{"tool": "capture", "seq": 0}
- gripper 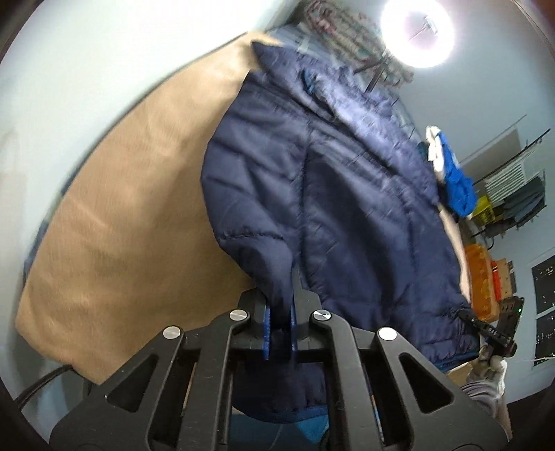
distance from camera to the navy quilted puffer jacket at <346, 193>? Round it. Close to 25 cm.
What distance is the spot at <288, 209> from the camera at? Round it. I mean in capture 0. It's about 21 cm away.
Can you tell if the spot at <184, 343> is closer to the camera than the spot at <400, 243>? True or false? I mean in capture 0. True
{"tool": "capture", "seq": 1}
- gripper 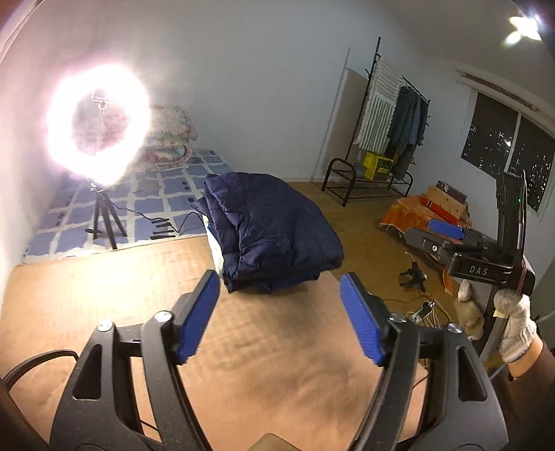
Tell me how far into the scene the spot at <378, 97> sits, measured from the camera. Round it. Roughly 161 cm from the viewpoint.
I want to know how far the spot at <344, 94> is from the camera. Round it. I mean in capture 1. Roughly 188 cm.
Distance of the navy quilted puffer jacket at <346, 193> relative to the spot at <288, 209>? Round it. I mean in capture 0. That's roughly 9 cm.
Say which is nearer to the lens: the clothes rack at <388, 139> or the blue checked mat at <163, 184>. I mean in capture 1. The blue checked mat is closest.
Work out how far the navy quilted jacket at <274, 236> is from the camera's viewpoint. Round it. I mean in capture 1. It's roughly 44 cm from the lens.
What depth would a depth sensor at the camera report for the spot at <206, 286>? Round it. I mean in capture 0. The spot at <206, 286> sits about 16 cm away.
